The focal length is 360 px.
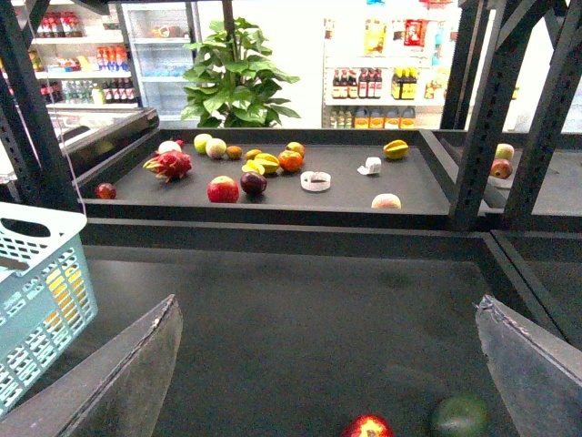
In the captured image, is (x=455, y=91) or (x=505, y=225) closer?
(x=505, y=225)

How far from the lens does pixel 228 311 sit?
712 millimetres

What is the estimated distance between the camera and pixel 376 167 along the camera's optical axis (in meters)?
1.221

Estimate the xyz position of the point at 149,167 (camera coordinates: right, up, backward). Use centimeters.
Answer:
(-47.2, 18.1, -119.8)

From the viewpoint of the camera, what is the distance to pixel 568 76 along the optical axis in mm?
651

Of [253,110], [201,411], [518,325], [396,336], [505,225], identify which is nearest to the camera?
[518,325]

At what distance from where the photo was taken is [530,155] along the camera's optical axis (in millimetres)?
738

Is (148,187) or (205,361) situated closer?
(205,361)

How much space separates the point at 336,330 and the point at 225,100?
1.687 metres

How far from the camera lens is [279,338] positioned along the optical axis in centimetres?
65.5

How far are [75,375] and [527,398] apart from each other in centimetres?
9.4

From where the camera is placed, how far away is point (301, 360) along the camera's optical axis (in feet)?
2.012

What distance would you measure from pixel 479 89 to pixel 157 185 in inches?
38.04

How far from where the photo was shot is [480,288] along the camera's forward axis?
74.3cm

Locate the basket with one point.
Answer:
(37,299)

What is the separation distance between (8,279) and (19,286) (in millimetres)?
15

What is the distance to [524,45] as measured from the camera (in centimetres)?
63.4

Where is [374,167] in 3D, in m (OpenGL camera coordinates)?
(0.276, 0.183, -1.215)
